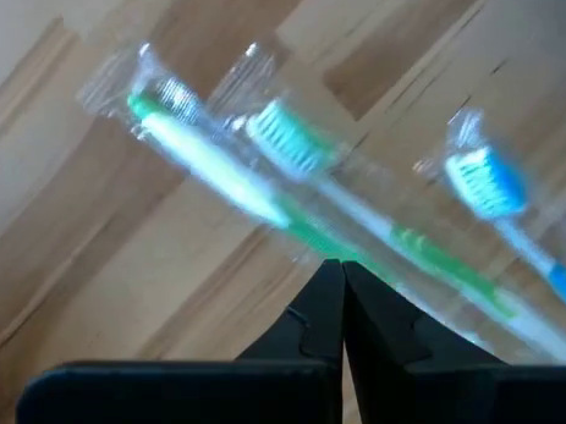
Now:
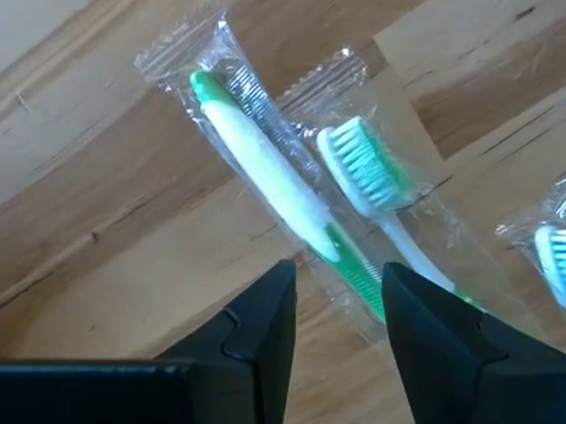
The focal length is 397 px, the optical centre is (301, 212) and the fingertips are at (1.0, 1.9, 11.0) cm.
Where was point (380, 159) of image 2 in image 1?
[301, 131]
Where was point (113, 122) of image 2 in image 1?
[70, 154]
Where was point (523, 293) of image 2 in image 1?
[452, 218]
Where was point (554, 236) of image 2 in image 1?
[459, 162]
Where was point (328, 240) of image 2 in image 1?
[277, 209]
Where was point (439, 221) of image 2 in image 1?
[368, 173]
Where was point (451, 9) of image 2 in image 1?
out of view
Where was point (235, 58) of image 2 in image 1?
[161, 75]
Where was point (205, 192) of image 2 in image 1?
[165, 196]
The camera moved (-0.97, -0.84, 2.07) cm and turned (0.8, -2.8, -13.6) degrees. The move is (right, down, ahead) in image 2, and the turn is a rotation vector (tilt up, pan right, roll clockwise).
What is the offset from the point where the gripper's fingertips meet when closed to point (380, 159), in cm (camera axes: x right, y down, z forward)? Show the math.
Same point in image 1: (301, 131)
Lens distortion: small
Without the rotation = (301, 131) rotated by (-0.8, 2.8, 13.6) degrees = (339, 141)
Parallax in x = 339 − 380 = -41 px
Pixels from centre = 339 − 301 = 38 px
Depth = (focal length × move right − pixels from centre × move ahead) ÷ parallax = (397 × (-0.97) − 38 × 2.07) ÷ (-41) = (-385.09 − 78.66) ÷ (-41) = -463.75 ÷ (-41) = 11.3 cm
Right of the camera = (x − centre x) × depth ÷ focal length = (380 − 301) × 11.3 ÷ 397 = 2.2 cm
Down from the camera = (y − centre y) × depth ÷ focal length = (159 − 212) × 11.3 ÷ 397 = -1.5 cm
Offset = (right, down, depth) − fingertips = (2.2, -1.5, 11.3) − (1.0, 1.9, 11.0) = (1.2, -3.4, 0.3) cm
Would closing now pinch that exact spot? no
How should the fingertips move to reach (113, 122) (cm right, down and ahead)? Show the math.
Same point in image 1: (70, 154)
Lens distortion: small
Without the rotation = (70, 154) rotated by (-0.8, 2.8, 13.6) degrees = (114, 112)
Parallax in y = 112 − 122 = -10 px
Pixels from centre = 112 − 212 = -100 px
Depth = (focal length × move down − pixels from centre × move ahead) ÷ parallax = (397 × (-0.84) − (-100) × 2.07) ÷ (-10) = (-333.48 − (-207)) ÷ (-10) = -126.48 ÷ (-10) = 12.6 cm
Right of the camera = (x − centre x) × depth ÷ focal length = (113 − 301) × 12.6 ÷ 397 = -6.0 cm
Down from the camera = (y − centre y) × depth ÷ focal length = (122 − 212) × 12.6 ÷ 397 = -2.9 cm
Offset = (right, down, depth) − fingertips = (-6.0, -2.9, 12.6) − (1.0, 1.9, 11.0) = (-7.0, -4.8, 1.6) cm
Would closing now pinch that exact spot? no
